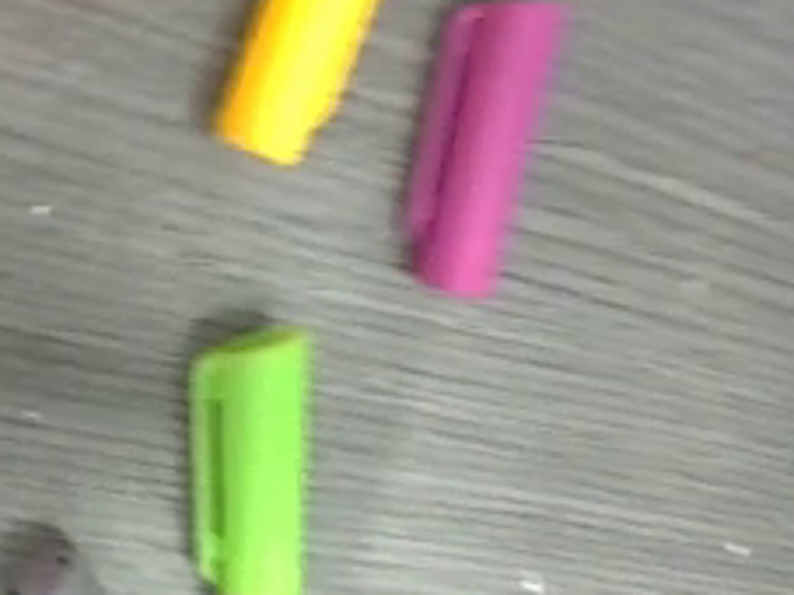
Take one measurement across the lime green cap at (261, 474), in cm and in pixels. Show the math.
Real size ≈ 1.5 cm
Opposite edges: (194, 474), (306, 474)
Apparent size = 306 − 194 = 112 px
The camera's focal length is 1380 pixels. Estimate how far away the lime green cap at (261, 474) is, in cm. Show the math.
Depth = focal length × real size ÷ apparent size = 1380 × 1.5 ÷ 112 = 18.5 cm
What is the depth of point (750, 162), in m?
0.225
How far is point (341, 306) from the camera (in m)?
0.194
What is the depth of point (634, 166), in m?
0.213
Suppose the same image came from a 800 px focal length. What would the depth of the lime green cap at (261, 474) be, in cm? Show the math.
Depth = focal length × real size ÷ apparent size = 800 × 1.5 ÷ 112 = 10.7 cm
